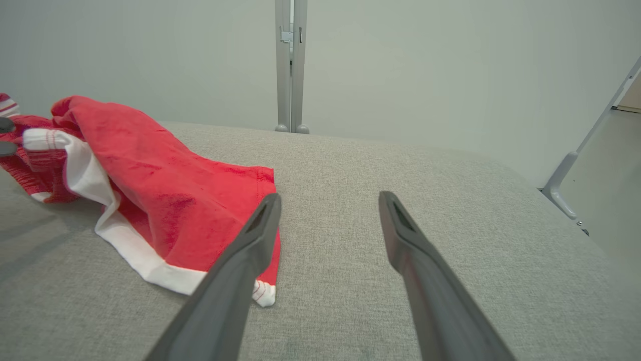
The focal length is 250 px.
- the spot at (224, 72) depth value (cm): 63
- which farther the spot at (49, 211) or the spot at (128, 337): spot at (49, 211)
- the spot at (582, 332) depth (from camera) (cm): 17
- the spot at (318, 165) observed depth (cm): 32
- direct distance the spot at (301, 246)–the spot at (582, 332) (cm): 22
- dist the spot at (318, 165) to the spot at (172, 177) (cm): 17
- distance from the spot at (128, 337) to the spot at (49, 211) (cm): 16
